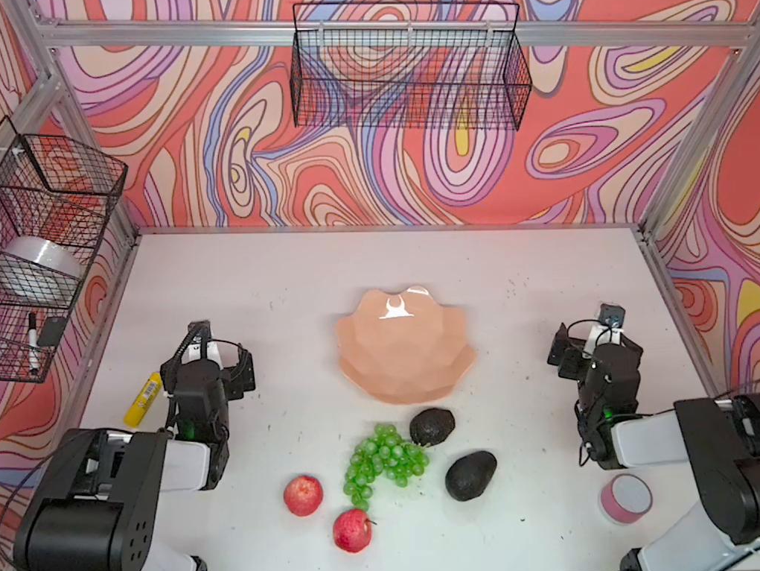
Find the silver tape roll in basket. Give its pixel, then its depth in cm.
(27, 261), 70.1 cm
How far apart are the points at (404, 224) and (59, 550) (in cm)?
96.7
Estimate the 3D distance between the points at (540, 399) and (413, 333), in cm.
25.6
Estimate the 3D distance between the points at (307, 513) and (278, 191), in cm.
67.5
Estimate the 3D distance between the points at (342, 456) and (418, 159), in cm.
61.8
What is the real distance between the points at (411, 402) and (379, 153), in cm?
52.3
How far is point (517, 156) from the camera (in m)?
1.148
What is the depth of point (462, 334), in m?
1.086
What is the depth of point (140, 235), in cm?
124.8
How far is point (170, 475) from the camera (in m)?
0.584
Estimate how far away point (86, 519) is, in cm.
45.2
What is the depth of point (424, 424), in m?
0.884
